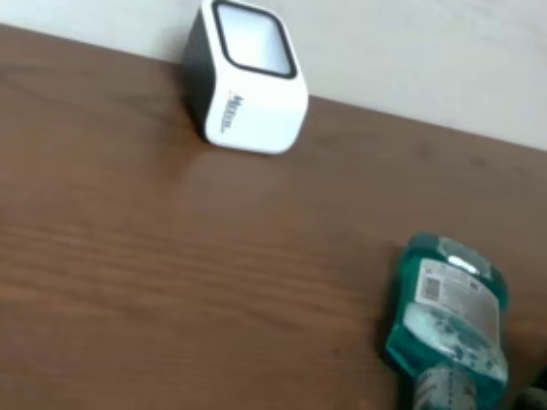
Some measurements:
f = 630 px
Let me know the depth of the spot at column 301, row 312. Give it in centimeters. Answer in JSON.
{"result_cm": 39.3}
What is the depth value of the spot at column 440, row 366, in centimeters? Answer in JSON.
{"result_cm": 35.8}
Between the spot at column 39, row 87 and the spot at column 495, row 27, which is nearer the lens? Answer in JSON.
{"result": "spot at column 39, row 87"}
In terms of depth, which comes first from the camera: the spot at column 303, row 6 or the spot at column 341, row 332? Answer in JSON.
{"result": "spot at column 341, row 332"}
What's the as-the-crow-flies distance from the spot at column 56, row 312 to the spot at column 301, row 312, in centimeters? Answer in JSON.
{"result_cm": 15.4}
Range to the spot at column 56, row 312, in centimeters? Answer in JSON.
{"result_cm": 30.4}
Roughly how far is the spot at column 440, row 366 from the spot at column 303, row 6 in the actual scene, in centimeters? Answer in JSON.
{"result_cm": 38.9}
